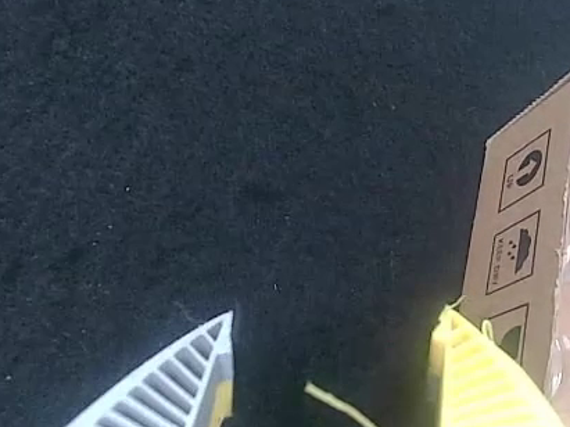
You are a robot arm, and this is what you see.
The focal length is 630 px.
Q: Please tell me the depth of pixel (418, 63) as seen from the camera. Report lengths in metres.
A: approx. 0.239 metres
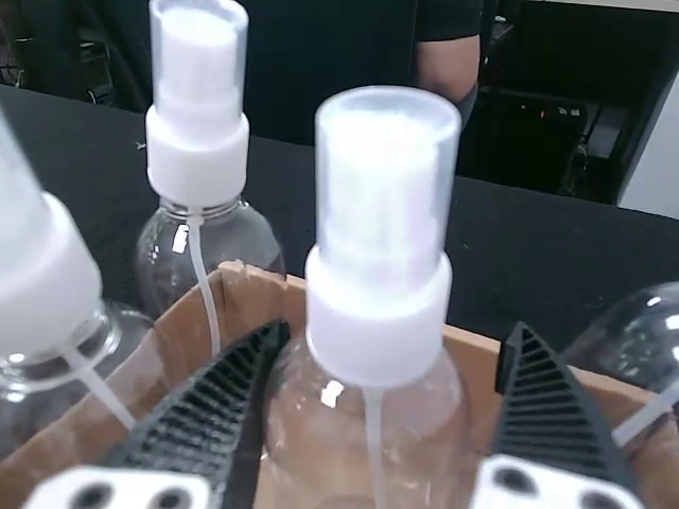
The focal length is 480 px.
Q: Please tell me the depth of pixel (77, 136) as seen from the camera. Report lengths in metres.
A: approx. 0.324 metres
